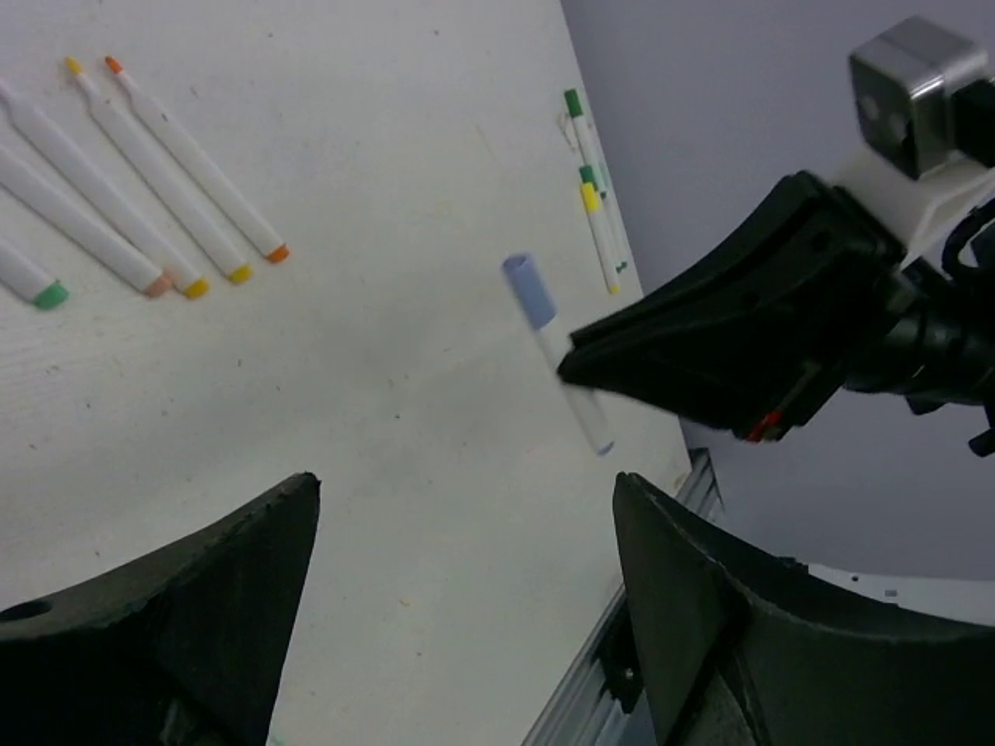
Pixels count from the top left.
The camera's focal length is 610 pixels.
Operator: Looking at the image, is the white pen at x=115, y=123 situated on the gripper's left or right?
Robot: Left.
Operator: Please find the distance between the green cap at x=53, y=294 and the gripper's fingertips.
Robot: 19.1 cm.
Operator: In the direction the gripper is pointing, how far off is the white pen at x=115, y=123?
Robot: 17.7 cm.
